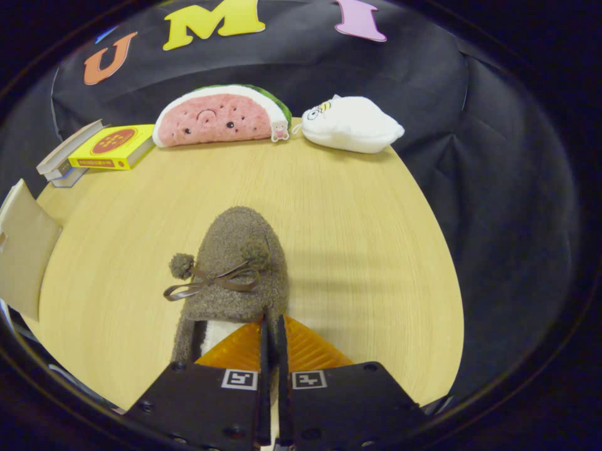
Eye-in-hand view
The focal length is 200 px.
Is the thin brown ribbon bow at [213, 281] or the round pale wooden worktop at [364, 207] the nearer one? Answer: the thin brown ribbon bow
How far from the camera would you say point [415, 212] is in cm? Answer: 31.6 centimetres
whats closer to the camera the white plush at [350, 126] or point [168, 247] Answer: point [168, 247]
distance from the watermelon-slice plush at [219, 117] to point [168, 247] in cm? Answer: 29.0 centimetres
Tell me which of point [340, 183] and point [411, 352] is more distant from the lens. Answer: point [340, 183]
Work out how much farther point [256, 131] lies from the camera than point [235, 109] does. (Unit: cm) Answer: 4.6 centimetres
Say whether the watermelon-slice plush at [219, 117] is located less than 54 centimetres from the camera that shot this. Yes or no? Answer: yes
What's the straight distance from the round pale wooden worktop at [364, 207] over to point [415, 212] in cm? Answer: 10.6 centimetres
